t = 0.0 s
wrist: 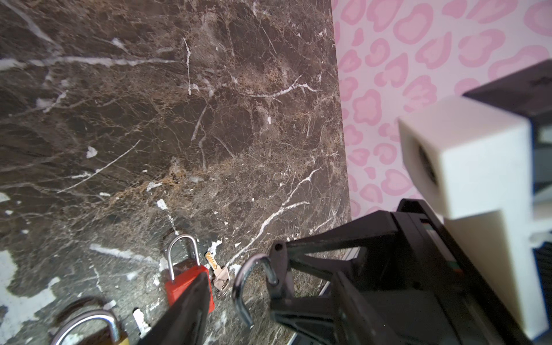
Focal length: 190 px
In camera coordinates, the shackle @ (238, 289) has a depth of 9.0 centimetres.
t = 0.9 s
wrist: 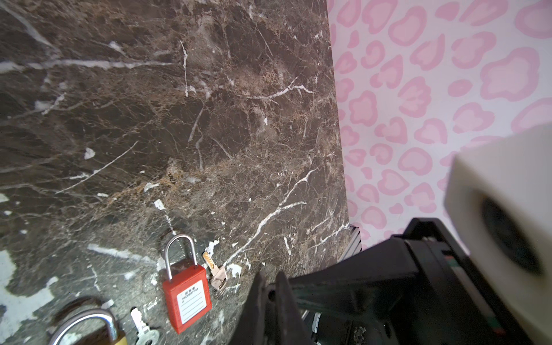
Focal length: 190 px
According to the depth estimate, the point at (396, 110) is 50.4 centimetres from the camera.
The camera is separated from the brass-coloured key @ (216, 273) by 23.9 centimetres.
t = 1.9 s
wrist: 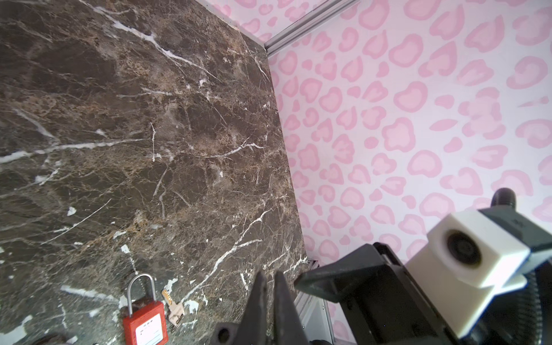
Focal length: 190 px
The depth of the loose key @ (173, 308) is 27.2 centimetres.
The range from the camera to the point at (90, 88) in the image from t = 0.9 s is 15.7 centimetres.
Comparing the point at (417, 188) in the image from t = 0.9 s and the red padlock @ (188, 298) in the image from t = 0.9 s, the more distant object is the point at (417, 188) in the image from t = 0.9 s.
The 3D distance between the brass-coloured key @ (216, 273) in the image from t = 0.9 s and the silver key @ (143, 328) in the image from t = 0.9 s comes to 8.1 centimetres.
